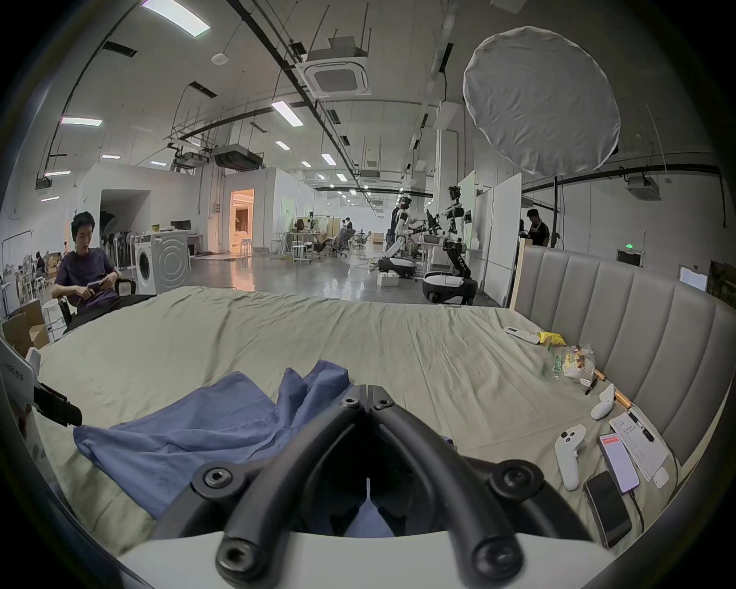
Operator: Point (402, 287) and point (252, 122): distance?
a. 222 centimetres b. 694 centimetres c. 393 centimetres
Robot: b. 694 centimetres
Operator: Point (194, 205) and point (345, 271): distance?
a. 379 centimetres b. 1526 centimetres c. 959 centimetres d. 603 centimetres
Robot: d. 603 centimetres
Operator: Point (375, 196) and point (191, 346): distance?
a. 453 centimetres b. 743 centimetres c. 1219 centimetres d. 2001 centimetres
Robot: b. 743 centimetres
Operator: What's the depth to point (194, 205)?
a. 1009 centimetres b. 544 centimetres
Robot: b. 544 centimetres
Operator: What distance separates point (345, 271) from the camera?
a. 229 centimetres b. 325 centimetres c. 463 centimetres
Robot: c. 463 centimetres
Operator: Which is farther out, point (313, 247) or point (191, 346)?
a. point (313, 247) b. point (191, 346)
Robot: a. point (313, 247)
